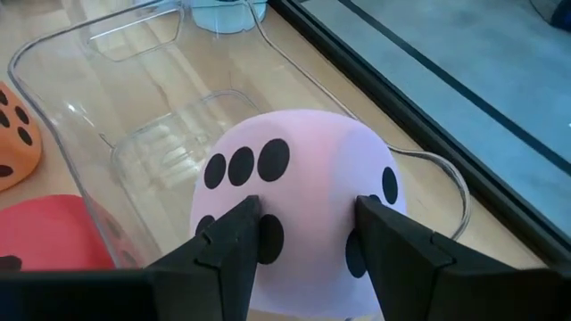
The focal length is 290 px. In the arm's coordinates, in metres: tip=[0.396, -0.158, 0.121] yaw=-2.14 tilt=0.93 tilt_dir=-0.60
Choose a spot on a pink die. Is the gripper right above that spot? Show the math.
Pink die: pixel (294, 193)
Spot straight below the gripper: (311, 208)
Gap right in the picture ≈ -0.007 m
Gap up in the picture ≈ 0.000 m
Picture right, in the arm's axes = (cos(yaw), sin(yaw)) = (cos(-2.14), sin(-2.14)) = (-0.539, -0.842)
Picture up, in the arm's axes = (-sin(yaw), cos(yaw)) = (0.842, -0.539)
Move = gap right × picture right + gap up × picture up = -0.007 × (-0.539, -0.842) + 0.000 × (0.842, -0.539) = (0.004, 0.006) m
Target = tip + move = (0.396, -0.158) + (0.004, 0.006) = (0.400, -0.152) m
Distance to move = √(0.004² + 0.006²) = 0.007 m
Lined up (within 0.02 m)? 0.007 < 0.02, so yes
